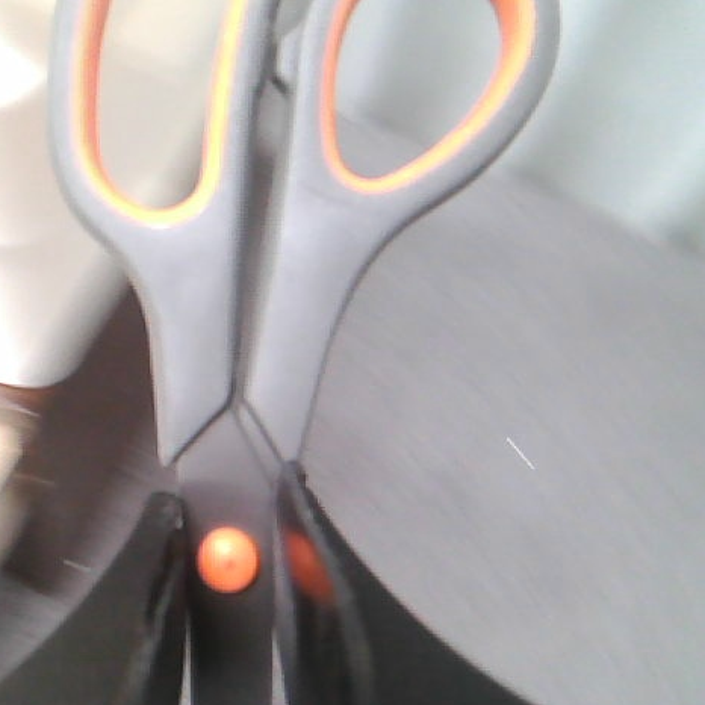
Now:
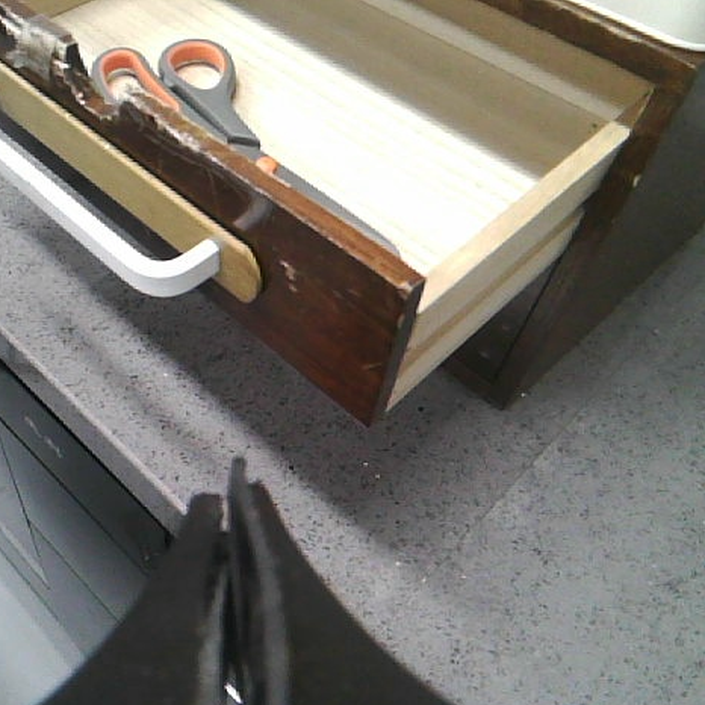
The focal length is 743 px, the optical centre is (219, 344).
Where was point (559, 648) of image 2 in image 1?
out of view
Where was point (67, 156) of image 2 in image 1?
out of view
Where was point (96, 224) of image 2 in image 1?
out of view
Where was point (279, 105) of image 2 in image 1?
out of view
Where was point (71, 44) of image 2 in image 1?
out of view
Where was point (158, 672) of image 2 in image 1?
on the gripper
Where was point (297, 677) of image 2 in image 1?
on the gripper
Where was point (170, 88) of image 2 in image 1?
out of view
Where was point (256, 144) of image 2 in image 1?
out of view
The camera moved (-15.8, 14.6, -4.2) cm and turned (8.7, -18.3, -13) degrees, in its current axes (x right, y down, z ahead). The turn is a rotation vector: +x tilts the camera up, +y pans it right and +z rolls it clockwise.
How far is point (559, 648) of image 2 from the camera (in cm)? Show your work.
Match in image 1: out of view, so can't triangulate
Estimated depth ≈ 33.7 cm
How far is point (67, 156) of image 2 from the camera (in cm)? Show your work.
Match in image 1: out of view, so can't triangulate
Estimated depth ≈ 33.2 cm
